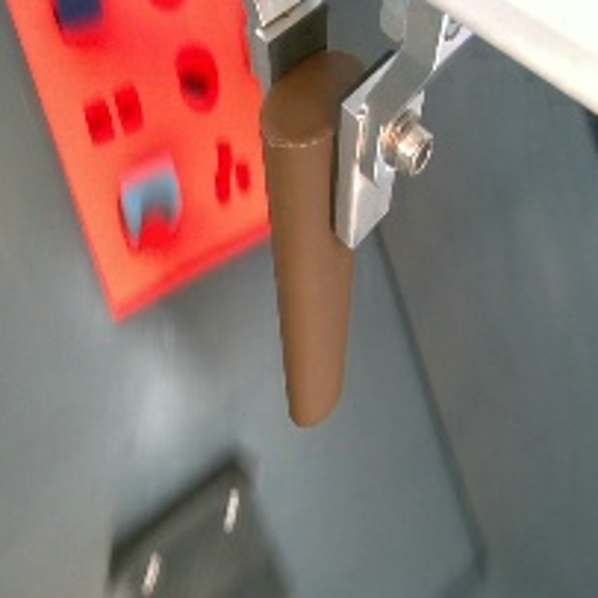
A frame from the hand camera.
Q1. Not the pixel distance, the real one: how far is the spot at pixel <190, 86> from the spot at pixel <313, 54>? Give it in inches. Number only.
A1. 12.3

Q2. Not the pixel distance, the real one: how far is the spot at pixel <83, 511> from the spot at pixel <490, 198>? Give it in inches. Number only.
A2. 16.6

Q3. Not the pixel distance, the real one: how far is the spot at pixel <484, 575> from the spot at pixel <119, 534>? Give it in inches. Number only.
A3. 15.1

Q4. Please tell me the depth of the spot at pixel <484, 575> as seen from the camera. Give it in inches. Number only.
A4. 20.1

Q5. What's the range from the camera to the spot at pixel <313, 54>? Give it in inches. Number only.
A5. 5.5

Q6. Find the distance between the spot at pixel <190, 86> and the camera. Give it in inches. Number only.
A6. 16.5

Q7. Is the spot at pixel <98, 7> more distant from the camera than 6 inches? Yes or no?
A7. yes

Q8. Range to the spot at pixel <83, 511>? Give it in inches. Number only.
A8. 15.3

